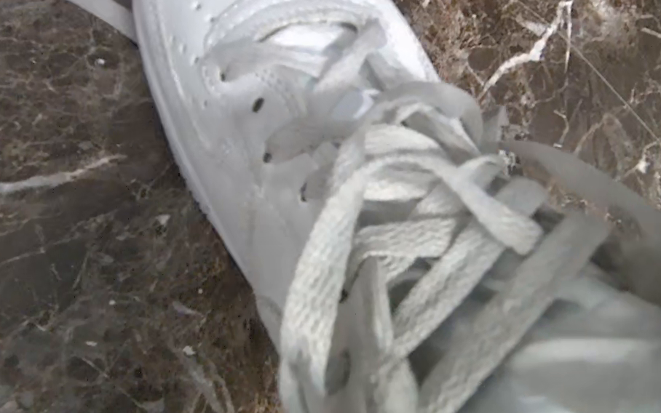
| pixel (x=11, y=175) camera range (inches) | 7 |
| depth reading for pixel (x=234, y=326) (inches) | 7 |
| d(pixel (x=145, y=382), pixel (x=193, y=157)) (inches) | 3 |
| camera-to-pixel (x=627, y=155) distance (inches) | 10 |
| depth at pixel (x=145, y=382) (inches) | 7 |
